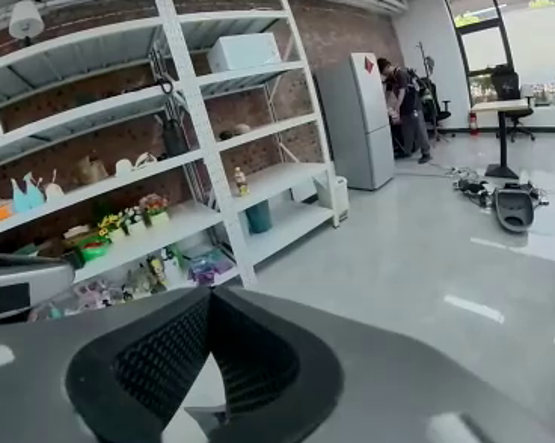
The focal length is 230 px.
The surface at 160,113 is how far from the camera, in m? A rough figure will do.
1.4
Out of the surface at 131,268 and the surface at 361,152, which is closer in?
surface at 131,268
In this image, which is closer: the surface at 189,198 or the surface at 349,140?
surface at 189,198
Of the surface at 315,42 and the surface at 166,0, which has the smaller depth?
surface at 166,0
Calculate the distance from the surface at 131,268 to the surface at 166,0. (Unit: m) A rough figure will do.
1.8
